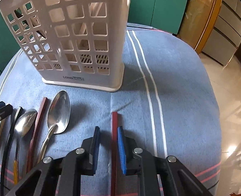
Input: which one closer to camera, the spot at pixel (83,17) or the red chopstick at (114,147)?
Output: The spot at pixel (83,17)
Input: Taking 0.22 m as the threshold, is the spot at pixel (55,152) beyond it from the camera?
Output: No
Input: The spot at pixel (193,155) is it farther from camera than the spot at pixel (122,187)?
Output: Yes
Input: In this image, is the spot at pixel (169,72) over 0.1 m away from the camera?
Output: Yes
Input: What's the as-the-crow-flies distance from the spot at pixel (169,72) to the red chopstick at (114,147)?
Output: Approximately 0.154 m
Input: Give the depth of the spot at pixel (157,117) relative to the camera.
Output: Approximately 0.141 m
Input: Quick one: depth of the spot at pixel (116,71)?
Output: Approximately 0.125 m
